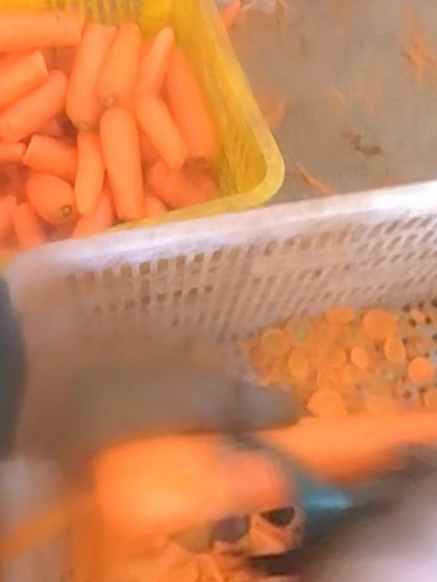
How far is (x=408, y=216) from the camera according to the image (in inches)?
23.40

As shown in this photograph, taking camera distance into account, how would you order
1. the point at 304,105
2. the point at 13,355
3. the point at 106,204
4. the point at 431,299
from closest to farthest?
the point at 13,355, the point at 106,204, the point at 431,299, the point at 304,105

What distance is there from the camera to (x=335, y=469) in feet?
0.901

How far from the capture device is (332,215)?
55.1 cm

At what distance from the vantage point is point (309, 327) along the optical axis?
81.9 cm

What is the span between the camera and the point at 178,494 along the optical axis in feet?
0.873

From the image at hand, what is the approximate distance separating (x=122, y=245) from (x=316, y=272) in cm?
25.7

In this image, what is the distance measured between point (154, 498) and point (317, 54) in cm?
94.1

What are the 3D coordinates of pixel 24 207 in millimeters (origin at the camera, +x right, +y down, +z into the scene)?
(-238, -102, 686)

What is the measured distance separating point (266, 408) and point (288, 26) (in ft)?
3.007

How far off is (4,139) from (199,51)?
27.2 centimetres

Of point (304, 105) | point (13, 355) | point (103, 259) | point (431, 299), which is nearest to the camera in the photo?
point (13, 355)

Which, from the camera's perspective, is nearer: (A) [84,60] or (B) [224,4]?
(A) [84,60]

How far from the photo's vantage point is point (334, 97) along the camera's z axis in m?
1.009

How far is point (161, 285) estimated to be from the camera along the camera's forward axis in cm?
61.7

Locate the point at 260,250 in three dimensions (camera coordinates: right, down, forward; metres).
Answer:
(0.038, -0.042, 0.580)

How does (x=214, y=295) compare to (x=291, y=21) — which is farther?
(x=291, y=21)

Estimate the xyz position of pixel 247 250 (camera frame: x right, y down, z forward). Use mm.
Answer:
(26, -41, 577)

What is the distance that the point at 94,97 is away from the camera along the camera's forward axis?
68.4 centimetres

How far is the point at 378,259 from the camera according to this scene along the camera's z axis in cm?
69.8

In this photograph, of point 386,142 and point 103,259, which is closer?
point 103,259

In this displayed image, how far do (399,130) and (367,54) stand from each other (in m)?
0.158

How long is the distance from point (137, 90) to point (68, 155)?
0.134m
